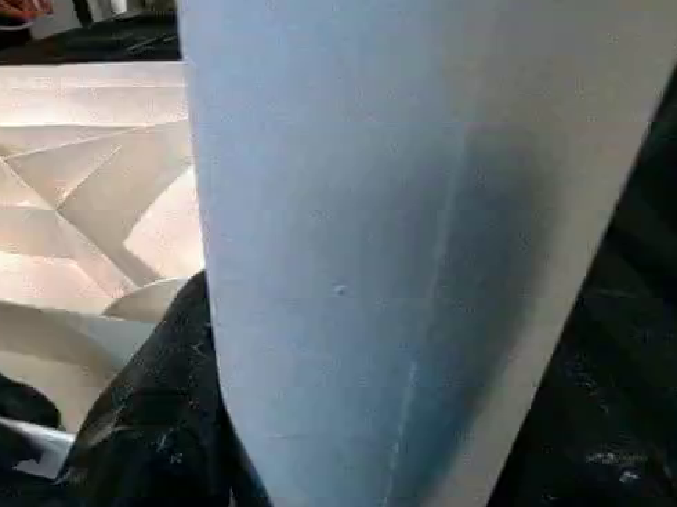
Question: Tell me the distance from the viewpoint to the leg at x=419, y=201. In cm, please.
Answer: ~4.7 centimetres.

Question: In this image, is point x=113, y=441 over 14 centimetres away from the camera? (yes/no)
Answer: No.

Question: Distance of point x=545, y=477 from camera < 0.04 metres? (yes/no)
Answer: No.

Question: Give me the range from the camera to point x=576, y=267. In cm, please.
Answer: ~5.6 centimetres.

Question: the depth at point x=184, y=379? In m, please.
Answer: ~0.071 metres.

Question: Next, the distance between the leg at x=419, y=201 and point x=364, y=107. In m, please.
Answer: ~0.009 metres.

